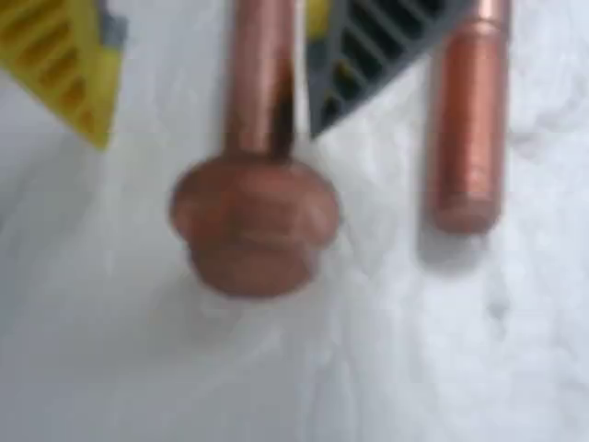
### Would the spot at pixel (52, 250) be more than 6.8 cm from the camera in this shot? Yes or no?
Yes.

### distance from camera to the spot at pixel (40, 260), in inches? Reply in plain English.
The spot at pixel (40, 260) appears at a camera distance of 4.9 in.

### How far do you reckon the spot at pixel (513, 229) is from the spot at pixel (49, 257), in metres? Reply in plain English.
The actual distance between the spot at pixel (513, 229) and the spot at pixel (49, 257) is close to 0.139 m.

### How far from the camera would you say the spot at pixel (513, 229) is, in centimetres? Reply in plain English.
The spot at pixel (513, 229) sits 12.6 cm from the camera.

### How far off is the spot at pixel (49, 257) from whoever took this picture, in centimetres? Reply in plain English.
The spot at pixel (49, 257) lies at roughly 12.5 cm from the camera.

